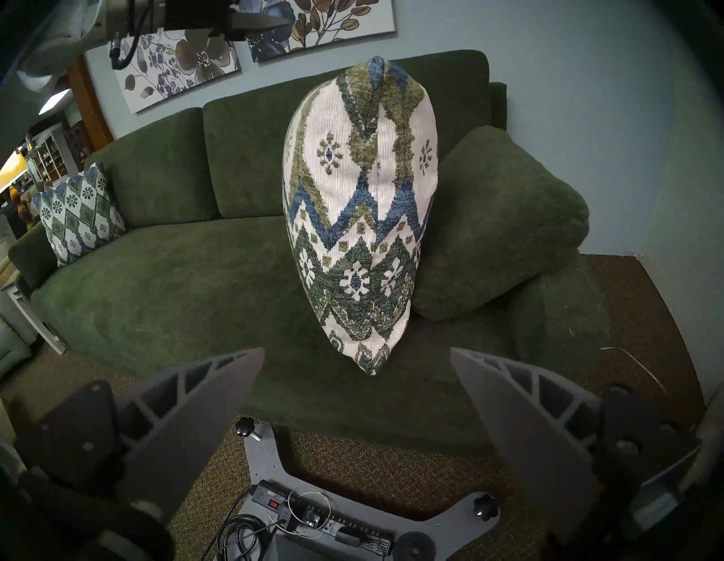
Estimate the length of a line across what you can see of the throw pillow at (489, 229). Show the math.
True span ≈ 28.8 cm
Edges: (419, 313), (543, 166)
Span in pixels = √((543 − 419)² + (313 − 166)²) = 192 px
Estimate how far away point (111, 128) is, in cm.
142.1
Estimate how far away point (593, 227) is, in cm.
118.3
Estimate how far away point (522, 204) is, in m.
0.331
